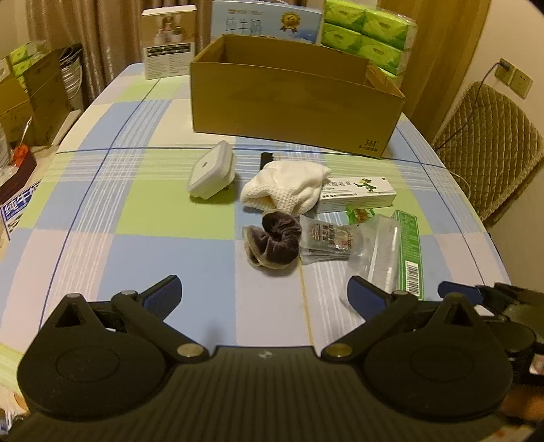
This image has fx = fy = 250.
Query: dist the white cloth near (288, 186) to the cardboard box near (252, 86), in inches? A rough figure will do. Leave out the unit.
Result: 7
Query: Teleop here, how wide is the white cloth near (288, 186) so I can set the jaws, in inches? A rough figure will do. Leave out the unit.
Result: 3
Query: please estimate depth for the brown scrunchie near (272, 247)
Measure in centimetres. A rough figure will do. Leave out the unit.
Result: 25
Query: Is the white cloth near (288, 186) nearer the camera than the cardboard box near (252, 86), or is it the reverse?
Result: white cloth
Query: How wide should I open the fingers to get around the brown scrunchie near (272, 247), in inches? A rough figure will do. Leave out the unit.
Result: 2
